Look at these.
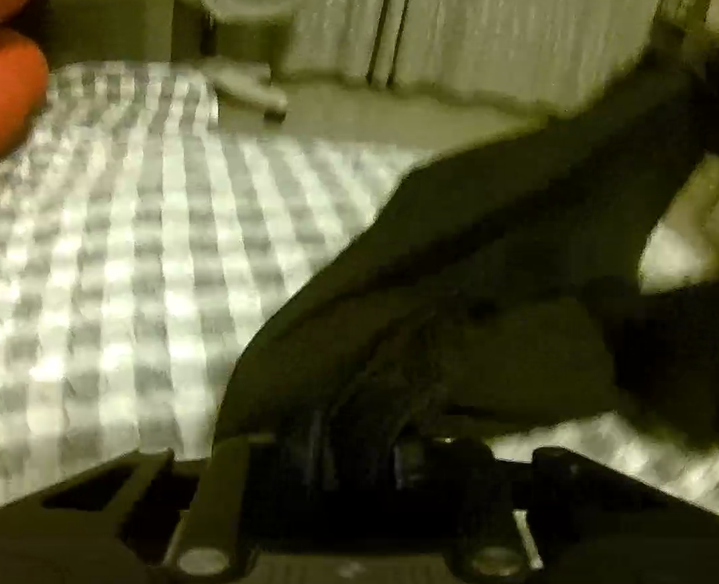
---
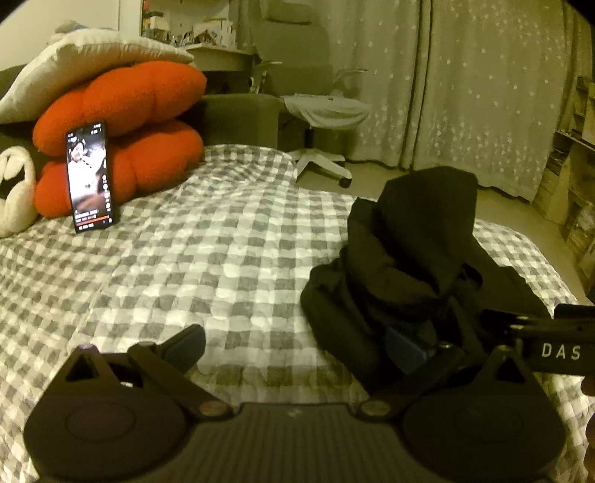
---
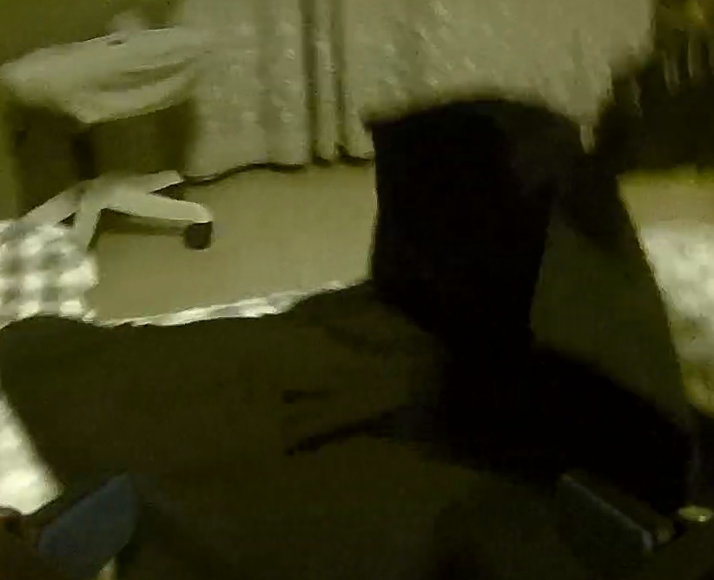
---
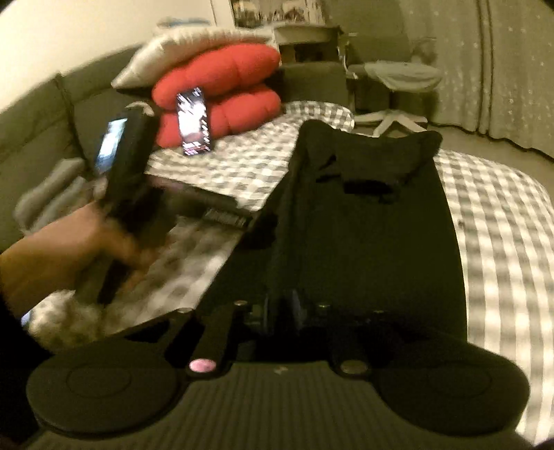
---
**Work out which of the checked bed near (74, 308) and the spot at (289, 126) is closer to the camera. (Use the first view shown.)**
The checked bed near (74, 308).

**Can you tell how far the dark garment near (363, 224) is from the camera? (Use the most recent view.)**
24.7 cm.

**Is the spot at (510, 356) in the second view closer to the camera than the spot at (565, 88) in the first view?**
Yes.

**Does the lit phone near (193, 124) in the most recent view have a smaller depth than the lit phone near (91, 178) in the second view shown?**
No.

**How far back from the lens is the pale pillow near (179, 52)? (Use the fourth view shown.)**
47.3 cm.

